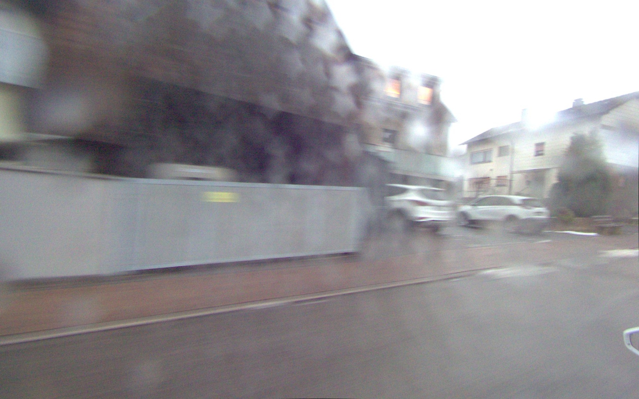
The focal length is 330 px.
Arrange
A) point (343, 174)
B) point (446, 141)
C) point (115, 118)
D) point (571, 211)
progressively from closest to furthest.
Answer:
point (115, 118) → point (343, 174) → point (571, 211) → point (446, 141)

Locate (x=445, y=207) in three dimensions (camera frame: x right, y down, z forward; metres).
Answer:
(4.30, 0.20, 11.41)

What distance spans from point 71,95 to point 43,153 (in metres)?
1.02

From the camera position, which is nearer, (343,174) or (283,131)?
(343,174)

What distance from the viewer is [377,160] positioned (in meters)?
9.62

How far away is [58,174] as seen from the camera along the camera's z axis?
17.3ft

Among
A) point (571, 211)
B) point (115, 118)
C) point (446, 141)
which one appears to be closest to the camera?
point (115, 118)

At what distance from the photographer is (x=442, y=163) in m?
18.1

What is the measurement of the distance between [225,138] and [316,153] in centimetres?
574

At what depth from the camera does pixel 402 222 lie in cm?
1127

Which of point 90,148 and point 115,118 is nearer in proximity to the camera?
point 115,118

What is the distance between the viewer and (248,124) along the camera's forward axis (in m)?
10.4

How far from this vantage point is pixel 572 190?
54.8 ft

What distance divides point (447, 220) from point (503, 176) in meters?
22.2

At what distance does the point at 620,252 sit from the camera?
33.6ft

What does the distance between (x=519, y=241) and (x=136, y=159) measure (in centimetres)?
1260

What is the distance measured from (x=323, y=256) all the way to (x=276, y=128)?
15.6ft

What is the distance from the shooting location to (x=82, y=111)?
18.3ft

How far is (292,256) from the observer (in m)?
7.73

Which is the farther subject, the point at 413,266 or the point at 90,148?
the point at 90,148

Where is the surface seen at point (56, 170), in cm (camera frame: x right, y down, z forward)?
(-436, -50, 537)

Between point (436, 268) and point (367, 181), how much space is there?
3108mm

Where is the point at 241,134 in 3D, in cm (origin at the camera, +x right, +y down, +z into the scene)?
(-298, -241, 1210)
